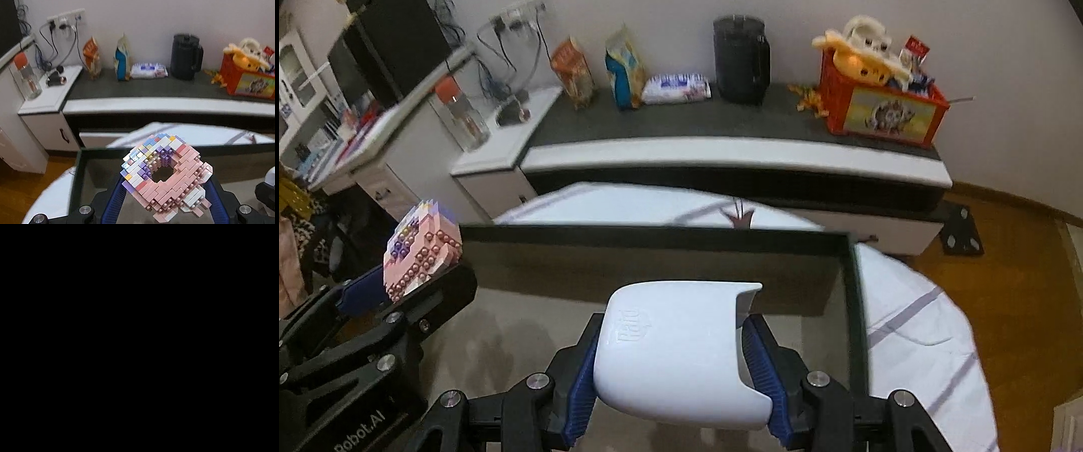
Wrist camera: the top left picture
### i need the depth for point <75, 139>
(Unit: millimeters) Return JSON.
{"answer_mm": 892}

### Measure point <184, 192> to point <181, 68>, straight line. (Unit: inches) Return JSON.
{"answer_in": 31.5}

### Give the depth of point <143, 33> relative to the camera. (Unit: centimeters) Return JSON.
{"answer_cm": 83.4}

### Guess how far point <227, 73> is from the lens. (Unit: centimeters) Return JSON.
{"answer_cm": 78.9}

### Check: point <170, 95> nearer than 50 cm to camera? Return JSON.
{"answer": false}

